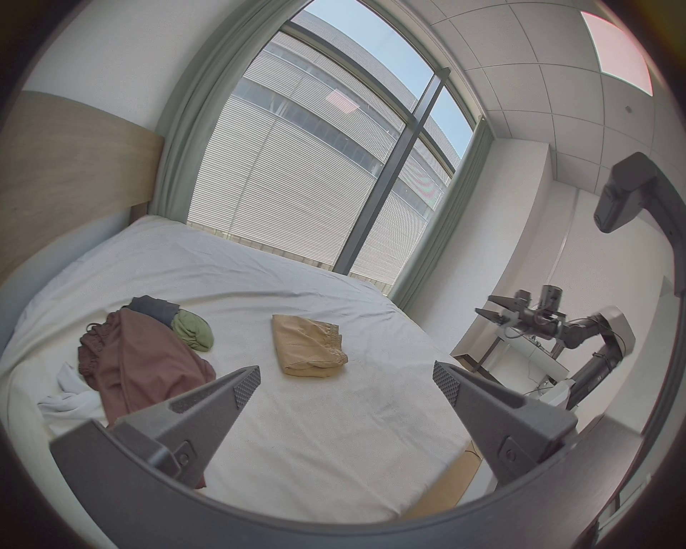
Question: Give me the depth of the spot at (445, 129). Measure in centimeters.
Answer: about 163.0 centimeters

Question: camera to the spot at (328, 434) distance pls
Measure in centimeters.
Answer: about 35.2 centimeters

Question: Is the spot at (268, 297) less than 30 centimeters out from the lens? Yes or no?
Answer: no

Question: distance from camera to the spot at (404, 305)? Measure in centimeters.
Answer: about 220.1 centimeters

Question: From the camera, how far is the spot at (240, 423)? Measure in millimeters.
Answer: about 282 millimeters

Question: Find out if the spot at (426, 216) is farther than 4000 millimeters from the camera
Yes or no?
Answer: no

